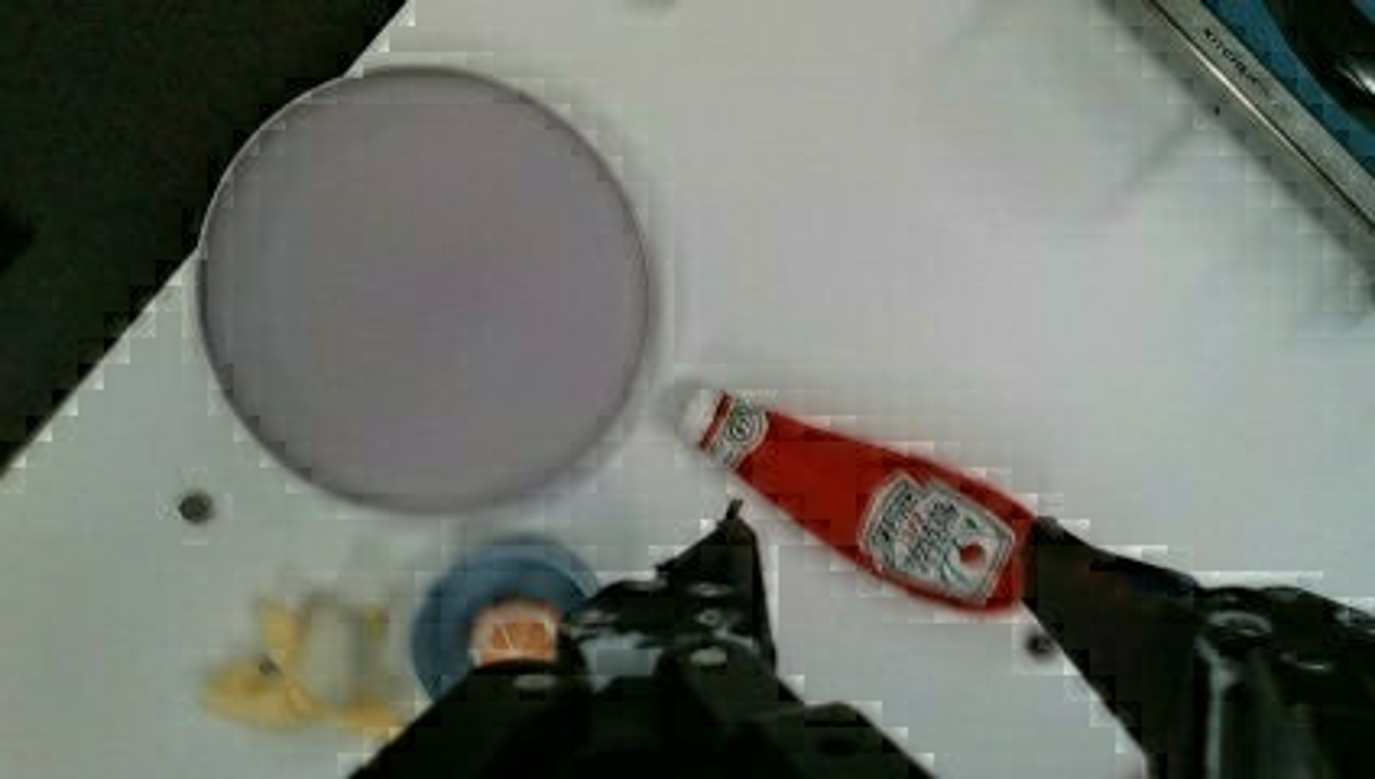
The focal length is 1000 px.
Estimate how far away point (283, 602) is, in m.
0.543
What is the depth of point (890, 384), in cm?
54.2
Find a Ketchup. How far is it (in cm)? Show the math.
Position in the image: (929, 527)
Edges: (835, 548), (876, 446)
Size in pixels = √((876 − 835)² + (548 − 446)²) = 110 px
Real size ≈ 5.8 cm
Distance from the camera = focal length × real size / size in pixels = 1000 × 5.8 / 110 = 52.7 cm
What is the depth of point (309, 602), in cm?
54.3
